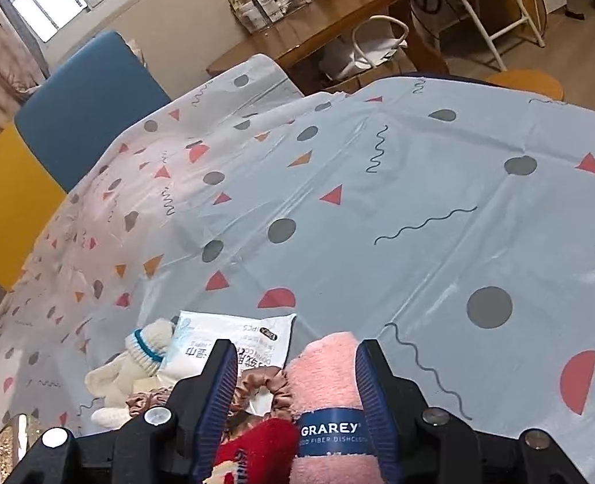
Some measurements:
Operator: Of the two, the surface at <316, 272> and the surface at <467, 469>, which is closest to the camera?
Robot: The surface at <467, 469> is closer to the camera.
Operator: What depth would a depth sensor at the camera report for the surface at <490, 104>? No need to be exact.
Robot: That's 33 cm.
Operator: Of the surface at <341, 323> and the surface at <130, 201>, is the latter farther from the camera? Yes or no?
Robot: yes
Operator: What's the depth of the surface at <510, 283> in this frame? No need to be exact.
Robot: Close to 21 cm.
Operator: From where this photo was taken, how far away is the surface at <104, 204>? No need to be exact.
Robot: Depth: 55 cm.
